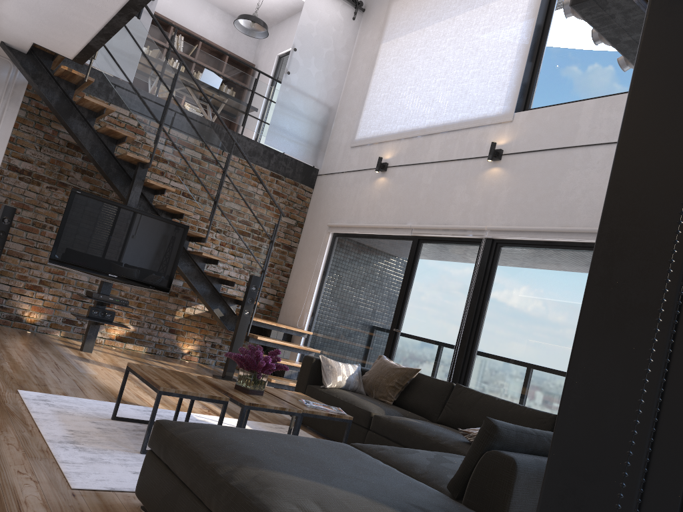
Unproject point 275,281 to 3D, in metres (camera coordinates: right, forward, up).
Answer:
(-0.89, 8.03, -0.23)

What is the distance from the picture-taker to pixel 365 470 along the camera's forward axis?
2.31m

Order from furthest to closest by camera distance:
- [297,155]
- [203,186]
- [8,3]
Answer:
[297,155] → [203,186] → [8,3]

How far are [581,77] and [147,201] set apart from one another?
4.56m

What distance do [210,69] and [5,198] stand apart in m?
2.83

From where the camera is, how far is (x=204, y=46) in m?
10.8

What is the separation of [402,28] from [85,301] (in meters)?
5.12

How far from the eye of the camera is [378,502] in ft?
6.33

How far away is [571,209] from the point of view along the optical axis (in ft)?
16.1

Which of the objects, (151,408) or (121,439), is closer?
(121,439)

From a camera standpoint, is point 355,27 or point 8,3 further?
point 355,27

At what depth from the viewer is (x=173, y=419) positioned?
12.3 feet

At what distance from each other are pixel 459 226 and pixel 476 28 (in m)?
2.32

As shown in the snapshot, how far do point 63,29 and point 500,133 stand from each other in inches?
157

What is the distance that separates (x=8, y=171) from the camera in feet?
20.1

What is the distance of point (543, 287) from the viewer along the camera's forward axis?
5.01 meters

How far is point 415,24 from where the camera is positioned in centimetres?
739

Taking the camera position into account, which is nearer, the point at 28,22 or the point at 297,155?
the point at 28,22

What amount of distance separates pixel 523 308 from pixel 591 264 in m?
4.66

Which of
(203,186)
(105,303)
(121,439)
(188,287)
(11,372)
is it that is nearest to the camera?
(121,439)

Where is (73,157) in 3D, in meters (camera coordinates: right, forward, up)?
(-2.94, 6.47, 1.18)

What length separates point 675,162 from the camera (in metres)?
0.60

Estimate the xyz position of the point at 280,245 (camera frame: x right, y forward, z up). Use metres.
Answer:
(-0.83, 8.04, 0.27)
